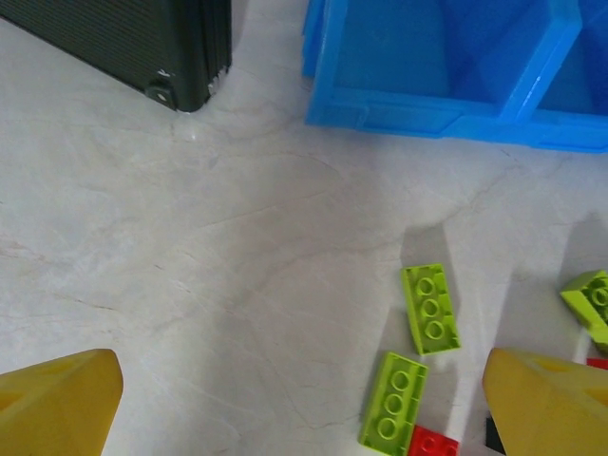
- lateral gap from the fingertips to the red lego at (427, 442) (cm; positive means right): +8.4
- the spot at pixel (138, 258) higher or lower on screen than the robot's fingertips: higher
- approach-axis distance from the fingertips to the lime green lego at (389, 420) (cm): 10.0
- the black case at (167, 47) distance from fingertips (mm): 197
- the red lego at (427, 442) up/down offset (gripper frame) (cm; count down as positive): +16.0
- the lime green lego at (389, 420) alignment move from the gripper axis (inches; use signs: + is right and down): +2.4, +6.0
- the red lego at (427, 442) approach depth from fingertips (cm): 8.9
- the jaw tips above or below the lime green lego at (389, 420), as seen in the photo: above
